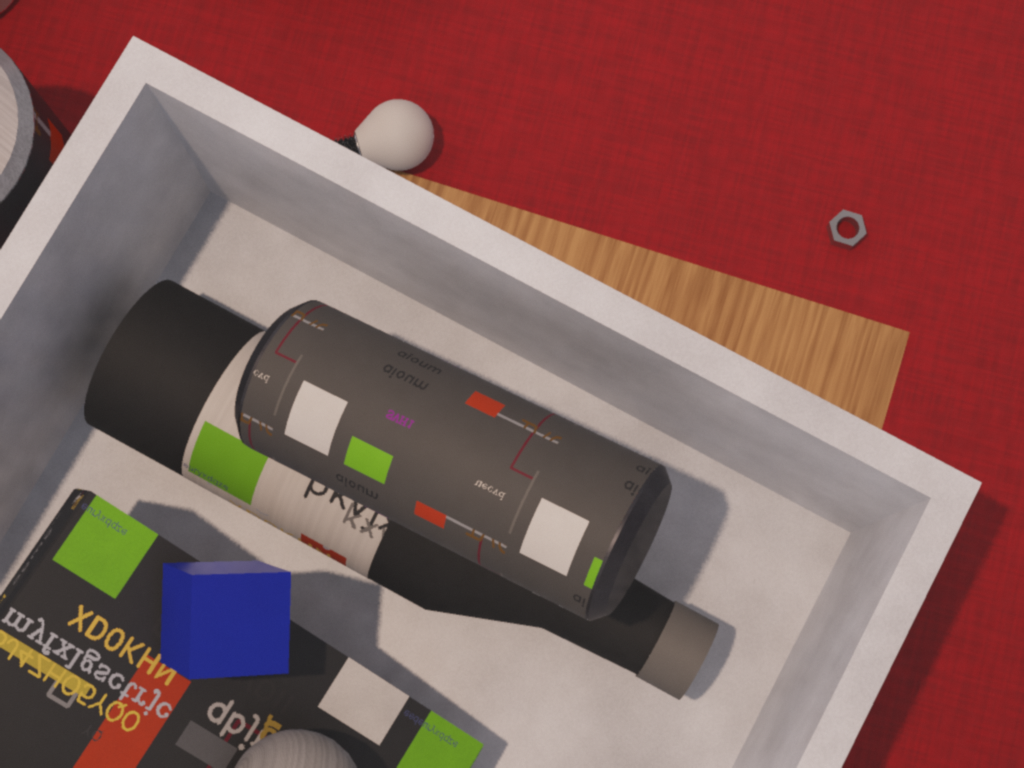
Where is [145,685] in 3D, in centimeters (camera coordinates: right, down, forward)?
(-11.7, 9.6, 52.1)

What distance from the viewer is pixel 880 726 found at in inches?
23.68

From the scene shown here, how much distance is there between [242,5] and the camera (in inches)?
25.62

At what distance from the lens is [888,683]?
60.4 centimetres

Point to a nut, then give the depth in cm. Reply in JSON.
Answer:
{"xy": [851, 219], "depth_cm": 63.2}

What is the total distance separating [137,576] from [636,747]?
195mm

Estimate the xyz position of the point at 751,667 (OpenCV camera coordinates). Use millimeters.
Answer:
(88, 104, 602)

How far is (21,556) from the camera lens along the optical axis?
60.8cm

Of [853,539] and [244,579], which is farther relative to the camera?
[853,539]

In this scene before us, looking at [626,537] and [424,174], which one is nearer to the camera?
[626,537]

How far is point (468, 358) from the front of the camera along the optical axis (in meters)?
0.622

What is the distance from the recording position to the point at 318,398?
1.653 feet

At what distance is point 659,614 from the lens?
0.563 metres

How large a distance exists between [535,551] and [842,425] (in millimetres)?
102

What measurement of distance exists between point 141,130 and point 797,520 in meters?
0.276

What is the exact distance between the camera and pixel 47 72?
64.5cm

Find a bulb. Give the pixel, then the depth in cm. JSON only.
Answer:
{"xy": [393, 135], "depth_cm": 61.4}

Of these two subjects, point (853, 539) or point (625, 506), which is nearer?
point (625, 506)

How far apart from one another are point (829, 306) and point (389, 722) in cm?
23.2
